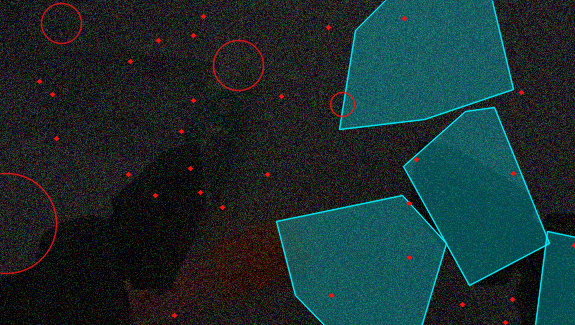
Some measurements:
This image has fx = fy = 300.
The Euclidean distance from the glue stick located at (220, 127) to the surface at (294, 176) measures 46 millimeters.
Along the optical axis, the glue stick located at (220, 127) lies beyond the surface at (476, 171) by 73 millimeters.
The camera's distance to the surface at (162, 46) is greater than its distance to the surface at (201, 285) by 21 millimeters.
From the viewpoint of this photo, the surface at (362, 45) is 200 millimeters away.
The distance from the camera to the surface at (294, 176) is 158 millimeters.
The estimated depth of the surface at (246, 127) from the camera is 176 millimeters.
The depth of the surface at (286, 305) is 128 millimeters.
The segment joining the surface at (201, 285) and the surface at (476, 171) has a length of 107 millimeters.
